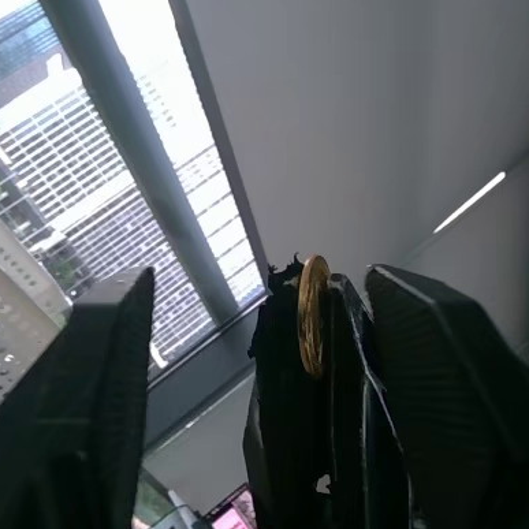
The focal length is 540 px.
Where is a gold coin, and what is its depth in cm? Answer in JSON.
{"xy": [315, 315], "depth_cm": 9.9}
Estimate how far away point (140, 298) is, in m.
0.09
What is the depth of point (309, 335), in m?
0.10
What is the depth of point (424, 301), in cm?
7.9
